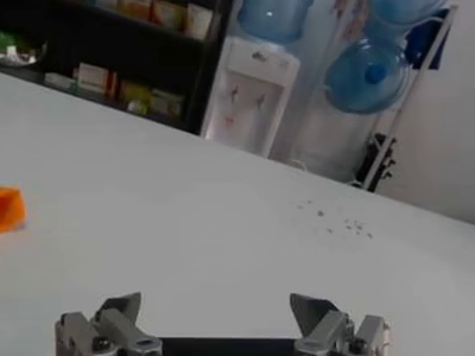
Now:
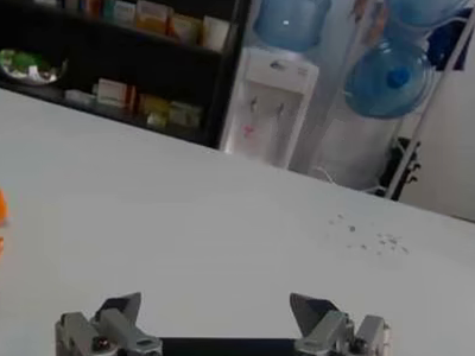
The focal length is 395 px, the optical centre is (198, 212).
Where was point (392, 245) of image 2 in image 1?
[358, 230]
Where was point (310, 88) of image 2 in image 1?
[291, 81]
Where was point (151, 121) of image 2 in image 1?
[132, 108]
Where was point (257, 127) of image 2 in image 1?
[237, 118]
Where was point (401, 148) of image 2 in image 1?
[377, 144]
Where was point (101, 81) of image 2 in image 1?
[82, 65]
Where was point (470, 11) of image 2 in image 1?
[447, 11]
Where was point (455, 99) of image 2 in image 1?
[430, 97]
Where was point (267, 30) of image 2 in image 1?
[251, 20]
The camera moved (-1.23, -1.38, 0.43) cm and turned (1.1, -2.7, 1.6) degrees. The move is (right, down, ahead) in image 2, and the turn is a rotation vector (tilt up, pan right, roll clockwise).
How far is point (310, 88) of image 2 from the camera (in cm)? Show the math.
Same point in image 1: (291, 81)
Lens distortion: small
With the camera's turn undone = (291, 81) rotated by (-1.1, 2.7, -1.6) degrees = (307, 85)
Shift in x = 307 − 310 = -3 px, too small to triangulate
Depth ≈ 145.7 cm
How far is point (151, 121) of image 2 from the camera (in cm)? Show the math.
Same point in image 1: (132, 108)
Lens distortion: small
With the camera's turn undone = (132, 108) rotated by (-1.1, 2.7, -1.6) degrees = (149, 118)
Shift in y = 118 − 121 = -3 px, too small to triangulate
Depth ≈ 175.5 cm
